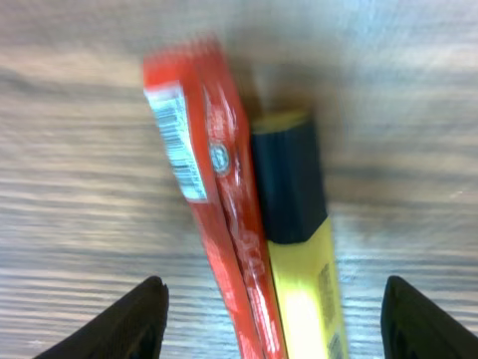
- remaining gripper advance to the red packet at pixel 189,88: 0.9 centimetres
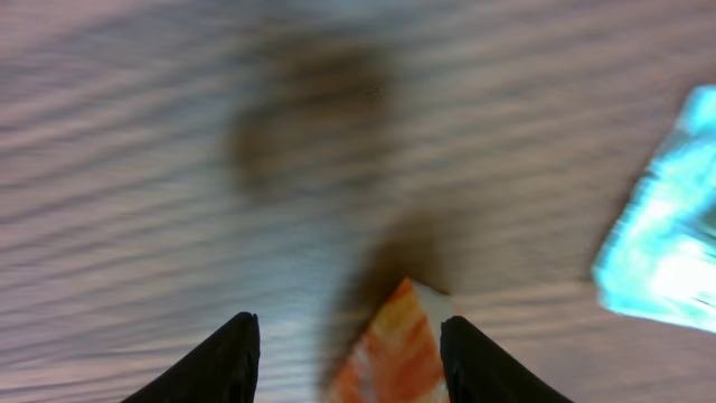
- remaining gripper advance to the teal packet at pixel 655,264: 3.5 centimetres
